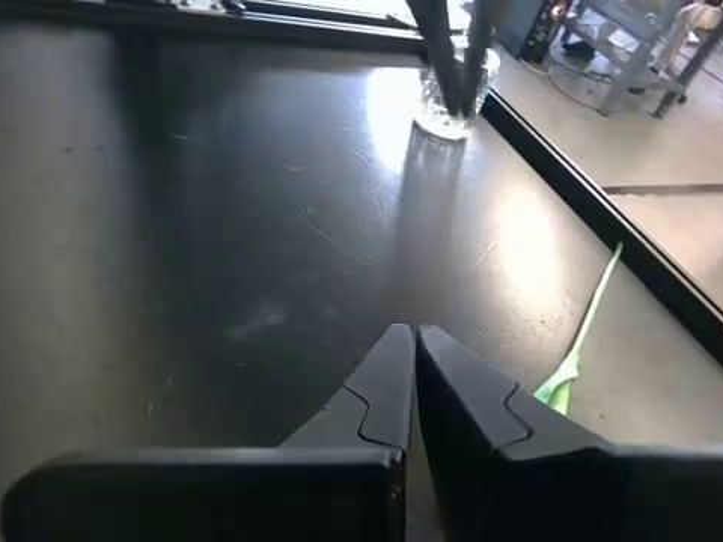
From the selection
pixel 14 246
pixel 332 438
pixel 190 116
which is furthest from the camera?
pixel 190 116

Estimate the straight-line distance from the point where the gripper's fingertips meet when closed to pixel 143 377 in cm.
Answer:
19.3

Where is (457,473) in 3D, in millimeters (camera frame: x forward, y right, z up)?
(76, 15, -31)

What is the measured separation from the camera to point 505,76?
9.772 feet

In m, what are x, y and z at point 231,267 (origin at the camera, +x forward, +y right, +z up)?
(0.316, -0.083, 0.003)

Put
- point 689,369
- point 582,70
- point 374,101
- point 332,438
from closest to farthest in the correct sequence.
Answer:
point 332,438 → point 689,369 → point 374,101 → point 582,70

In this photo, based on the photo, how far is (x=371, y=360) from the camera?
0.08 meters

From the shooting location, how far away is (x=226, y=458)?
3.6cm

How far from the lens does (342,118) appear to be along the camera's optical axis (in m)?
0.48

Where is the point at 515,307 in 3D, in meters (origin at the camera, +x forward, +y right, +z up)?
(0.358, 0.114, -0.027)

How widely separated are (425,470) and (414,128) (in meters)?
0.36

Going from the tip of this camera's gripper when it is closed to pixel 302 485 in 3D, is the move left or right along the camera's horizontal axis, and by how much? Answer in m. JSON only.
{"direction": "left", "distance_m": 0.018}

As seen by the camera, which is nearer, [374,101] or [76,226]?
[76,226]

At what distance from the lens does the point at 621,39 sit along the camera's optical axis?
2.98 metres

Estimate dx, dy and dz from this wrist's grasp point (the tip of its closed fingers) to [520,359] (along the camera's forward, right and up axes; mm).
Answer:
(215, 92, -41)

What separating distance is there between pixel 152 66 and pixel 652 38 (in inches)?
122.17

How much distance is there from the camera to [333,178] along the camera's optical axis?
1.344ft

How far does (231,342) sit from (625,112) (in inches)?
136.66

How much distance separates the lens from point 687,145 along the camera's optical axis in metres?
2.94

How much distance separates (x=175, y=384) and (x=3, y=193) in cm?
17.8

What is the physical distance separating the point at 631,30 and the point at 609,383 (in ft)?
10.45

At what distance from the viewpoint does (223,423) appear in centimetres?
24.6

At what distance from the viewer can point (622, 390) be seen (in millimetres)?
327

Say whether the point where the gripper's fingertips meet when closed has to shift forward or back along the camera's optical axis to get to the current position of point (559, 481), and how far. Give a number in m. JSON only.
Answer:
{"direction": "back", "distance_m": 0.064}

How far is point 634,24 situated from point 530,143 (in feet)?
9.62

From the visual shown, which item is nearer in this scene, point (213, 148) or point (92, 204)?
point (92, 204)

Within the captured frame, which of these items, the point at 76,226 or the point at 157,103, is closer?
the point at 76,226
